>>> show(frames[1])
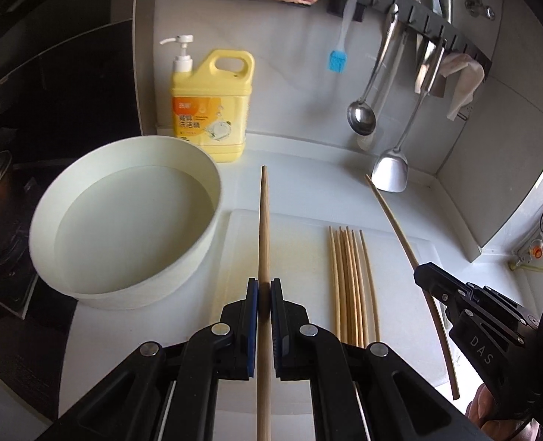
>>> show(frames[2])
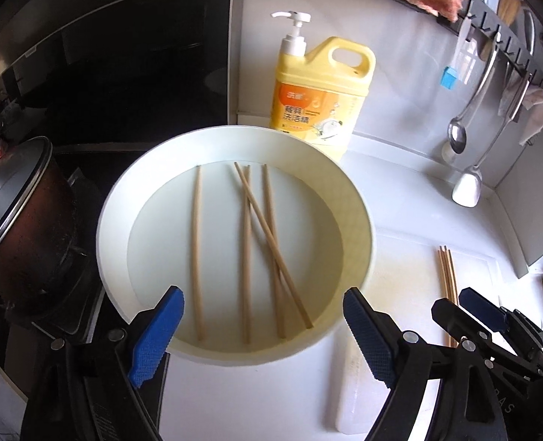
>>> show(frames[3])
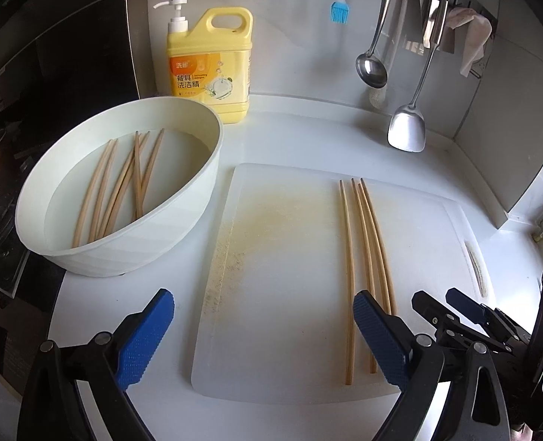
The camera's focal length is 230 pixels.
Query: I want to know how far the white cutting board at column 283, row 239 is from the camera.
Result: The distance from the camera to the white cutting board at column 283, row 239 is 23.4 cm.
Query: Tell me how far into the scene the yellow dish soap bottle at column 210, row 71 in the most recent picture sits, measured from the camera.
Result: Measured from the camera, the yellow dish soap bottle at column 210, row 71 in the most recent picture is 30.3 cm away.
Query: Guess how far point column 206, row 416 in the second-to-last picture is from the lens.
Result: Relative to the camera, point column 206, row 416 in the second-to-last picture sits at a depth of 16.0 cm.
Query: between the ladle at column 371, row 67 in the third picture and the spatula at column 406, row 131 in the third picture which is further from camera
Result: Between the ladle at column 371, row 67 in the third picture and the spatula at column 406, row 131 in the third picture, the object deeper in the scene is the spatula.
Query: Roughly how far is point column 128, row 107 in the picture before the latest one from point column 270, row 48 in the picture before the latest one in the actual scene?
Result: Straight-line distance, point column 128, row 107 in the picture before the latest one to point column 270, row 48 in the picture before the latest one: 26.3 cm.
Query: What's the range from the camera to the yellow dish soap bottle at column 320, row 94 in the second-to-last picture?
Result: The yellow dish soap bottle at column 320, row 94 in the second-to-last picture has a depth from the camera of 28.3 cm.
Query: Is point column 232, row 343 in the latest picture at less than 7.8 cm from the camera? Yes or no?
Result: No
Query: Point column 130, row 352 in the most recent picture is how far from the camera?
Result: Relative to the camera, point column 130, row 352 in the most recent picture sits at a depth of 5.9 cm.
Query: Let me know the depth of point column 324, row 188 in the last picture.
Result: The depth of point column 324, row 188 in the last picture is 28.8 cm.
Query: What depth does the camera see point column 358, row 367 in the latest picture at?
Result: Seen from the camera, point column 358, row 367 in the latest picture lies at a depth of 15.8 cm.
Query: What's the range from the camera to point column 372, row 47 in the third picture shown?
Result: The distance between the camera and point column 372, row 47 in the third picture shown comes out to 28.7 cm.
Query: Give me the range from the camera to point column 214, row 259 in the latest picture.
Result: The camera is separated from point column 214, row 259 in the latest picture by 21.3 cm.
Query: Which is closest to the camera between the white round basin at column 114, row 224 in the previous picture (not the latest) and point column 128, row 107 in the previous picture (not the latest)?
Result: Of the two, the white round basin at column 114, row 224 in the previous picture (not the latest) and point column 128, row 107 in the previous picture (not the latest), the one nearest the camera is the white round basin at column 114, row 224 in the previous picture (not the latest).
